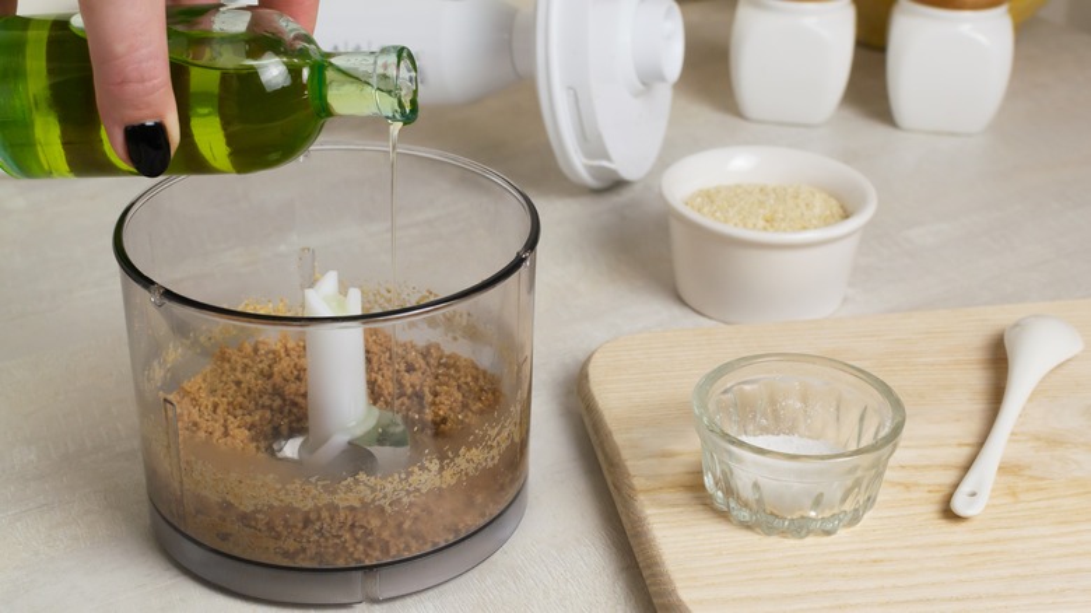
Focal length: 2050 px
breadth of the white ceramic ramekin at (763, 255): 3.0 inches
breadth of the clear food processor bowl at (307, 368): 5.0 inches
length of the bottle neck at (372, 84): 1.1 inches
